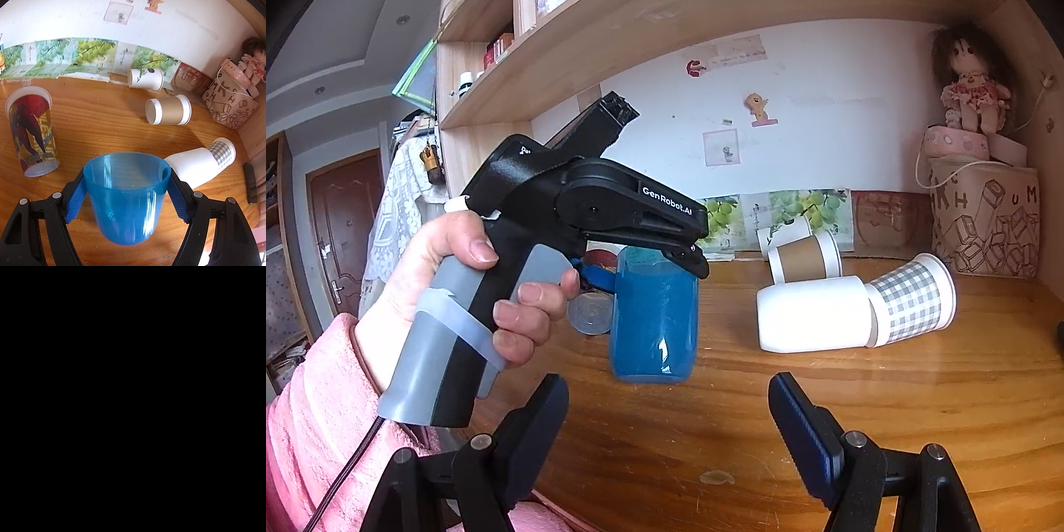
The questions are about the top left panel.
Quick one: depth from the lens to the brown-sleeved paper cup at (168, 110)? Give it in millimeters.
238 millimeters.
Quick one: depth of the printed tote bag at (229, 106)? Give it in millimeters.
327 millimeters.
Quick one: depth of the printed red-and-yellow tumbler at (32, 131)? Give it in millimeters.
118 millimeters.
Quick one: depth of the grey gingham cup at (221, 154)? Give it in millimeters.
196 millimeters.
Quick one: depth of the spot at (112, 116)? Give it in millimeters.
255 millimeters.
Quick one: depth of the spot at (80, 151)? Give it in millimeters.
188 millimeters.
